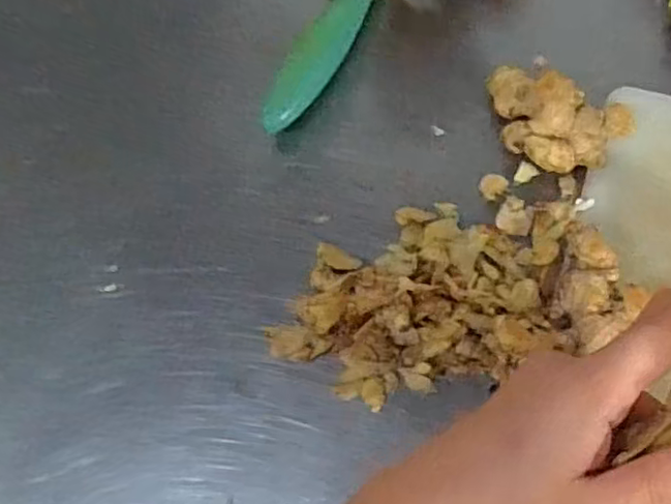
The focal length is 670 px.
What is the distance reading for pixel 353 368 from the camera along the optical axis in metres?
0.39

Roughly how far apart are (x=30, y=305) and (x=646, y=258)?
58.6cm

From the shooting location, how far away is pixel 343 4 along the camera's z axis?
1.586 ft

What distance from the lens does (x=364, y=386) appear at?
1.281ft

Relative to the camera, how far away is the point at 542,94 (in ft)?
1.33

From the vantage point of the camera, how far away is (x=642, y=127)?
397mm

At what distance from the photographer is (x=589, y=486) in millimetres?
186

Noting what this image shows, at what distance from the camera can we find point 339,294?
15.73 inches

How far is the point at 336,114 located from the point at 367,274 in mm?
132

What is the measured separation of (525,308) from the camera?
37.2 cm

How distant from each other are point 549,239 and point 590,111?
83 mm

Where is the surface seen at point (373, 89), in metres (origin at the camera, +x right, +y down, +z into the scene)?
(0.031, -0.110, 0.475)

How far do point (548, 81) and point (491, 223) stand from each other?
96 millimetres

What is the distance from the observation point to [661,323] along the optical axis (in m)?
0.19

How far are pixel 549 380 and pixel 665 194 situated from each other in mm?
243

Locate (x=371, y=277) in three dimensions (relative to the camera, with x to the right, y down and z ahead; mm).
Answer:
(24, 15, 393)

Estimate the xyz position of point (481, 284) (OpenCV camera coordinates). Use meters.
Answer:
(0.086, 0.018, 0.380)

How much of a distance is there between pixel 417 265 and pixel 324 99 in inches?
5.71
